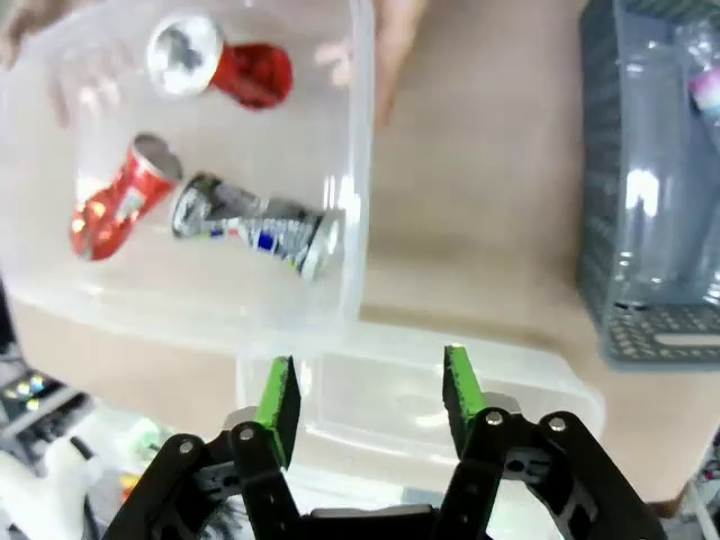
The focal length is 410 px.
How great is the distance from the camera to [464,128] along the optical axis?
339 millimetres

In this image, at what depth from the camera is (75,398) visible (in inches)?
72.32

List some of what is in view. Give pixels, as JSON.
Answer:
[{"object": "crushed silver can", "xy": [260, 225]}]

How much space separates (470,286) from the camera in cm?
37.9

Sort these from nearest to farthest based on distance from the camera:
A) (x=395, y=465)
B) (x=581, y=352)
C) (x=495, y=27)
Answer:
1. (x=495, y=27)
2. (x=581, y=352)
3. (x=395, y=465)

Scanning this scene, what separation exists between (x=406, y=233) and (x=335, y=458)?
29.8cm

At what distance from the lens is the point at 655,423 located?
368 mm

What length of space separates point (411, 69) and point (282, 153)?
14.3 cm

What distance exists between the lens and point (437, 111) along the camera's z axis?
339mm

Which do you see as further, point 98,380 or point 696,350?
point 98,380

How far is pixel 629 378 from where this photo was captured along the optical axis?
0.364 m

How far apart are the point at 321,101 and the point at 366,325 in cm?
22.3

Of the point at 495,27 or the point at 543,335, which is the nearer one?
the point at 495,27

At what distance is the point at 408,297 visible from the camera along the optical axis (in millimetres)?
398

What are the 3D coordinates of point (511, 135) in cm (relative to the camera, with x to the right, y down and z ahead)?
(13.3, -12.6, 33.0)

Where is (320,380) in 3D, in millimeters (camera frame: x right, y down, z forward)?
(-46, 116, 451)

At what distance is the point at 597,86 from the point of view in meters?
0.250

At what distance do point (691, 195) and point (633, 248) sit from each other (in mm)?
85
